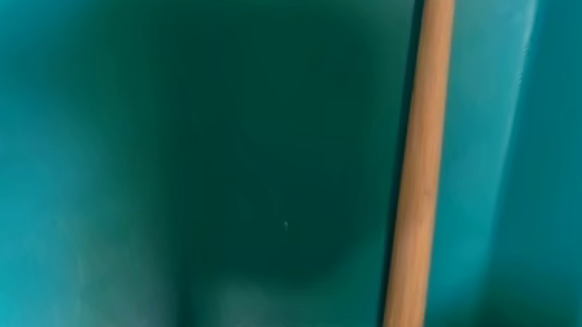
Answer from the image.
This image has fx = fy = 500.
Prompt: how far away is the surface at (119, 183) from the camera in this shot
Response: About 90 millimetres from the camera.

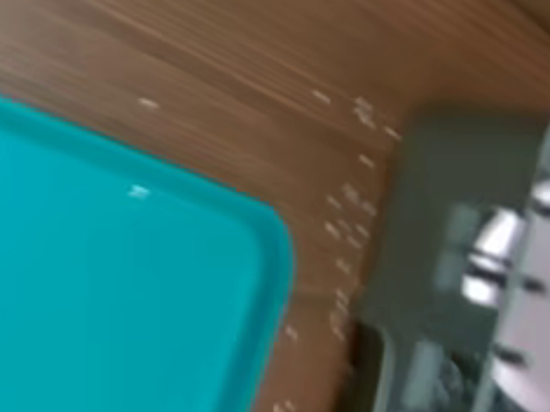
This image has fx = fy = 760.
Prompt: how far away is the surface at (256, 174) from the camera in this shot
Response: About 500 millimetres from the camera.

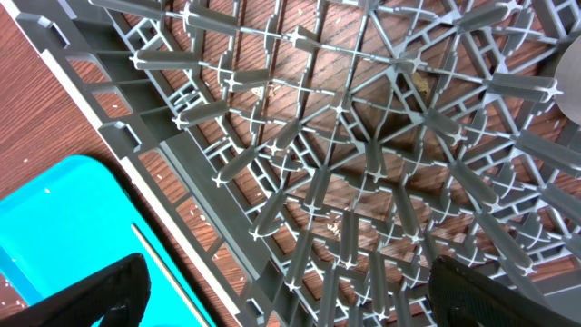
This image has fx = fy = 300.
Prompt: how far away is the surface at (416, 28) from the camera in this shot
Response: About 237 millimetres from the camera.

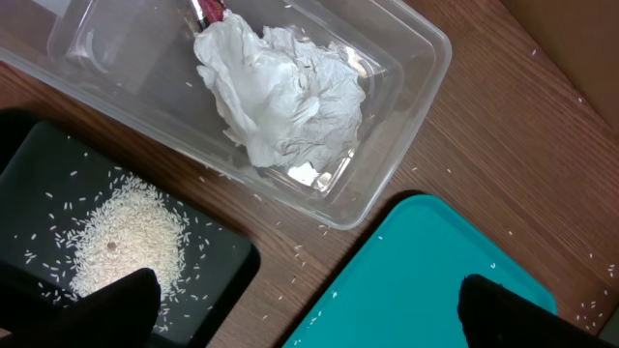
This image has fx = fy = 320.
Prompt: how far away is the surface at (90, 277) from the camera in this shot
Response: About 329 millimetres from the camera.

